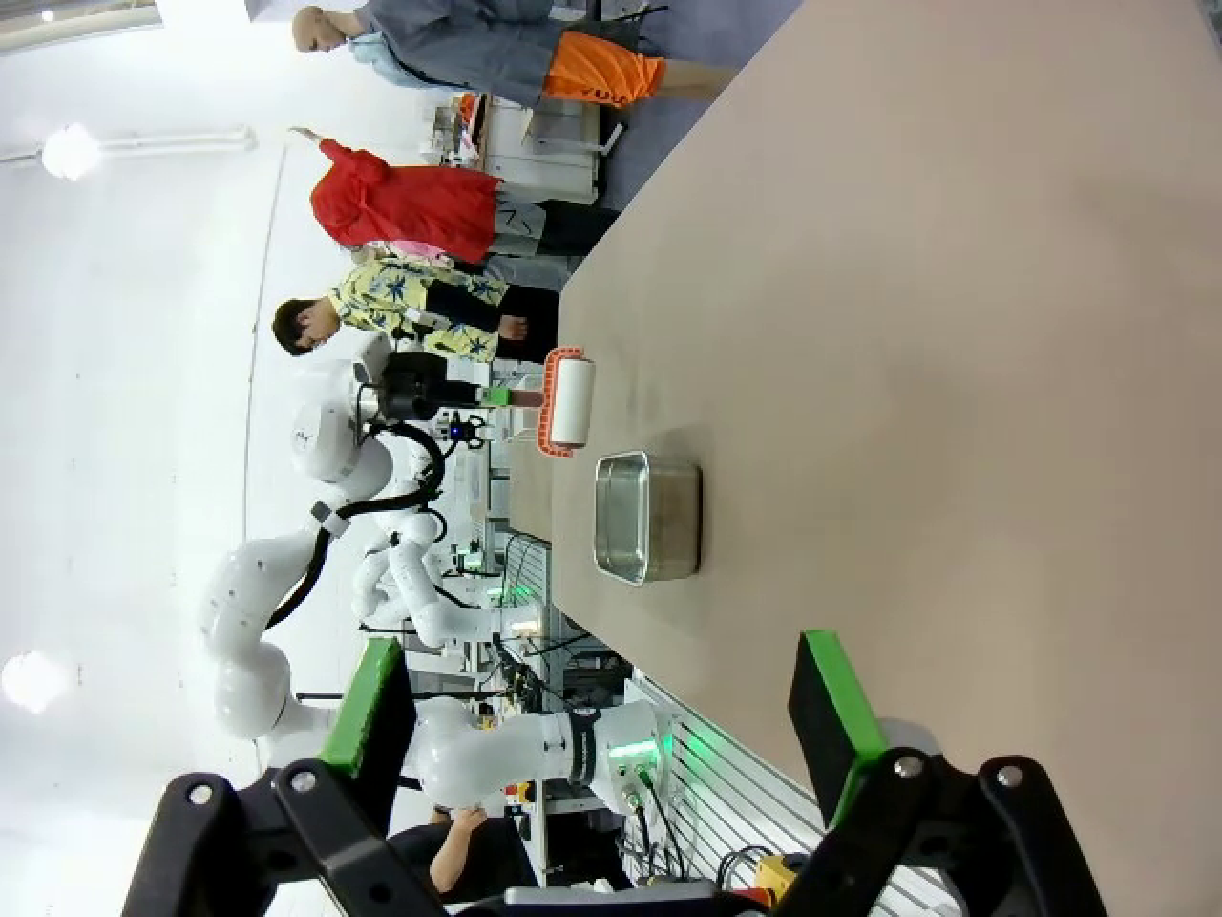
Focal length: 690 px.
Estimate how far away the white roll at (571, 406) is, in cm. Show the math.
Physical span ≈ 10.2 cm
Edge pixels: (568, 445), (576, 359)
Span in pixels = √((576 - 568)² + (445 - 359)²) = 86 px
Depth = focal length × physical span / span in pixels = 690 × 10.2 / 86 = 81.8 cm
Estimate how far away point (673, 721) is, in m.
1.03
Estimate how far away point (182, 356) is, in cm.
420.2
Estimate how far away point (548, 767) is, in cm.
102.7
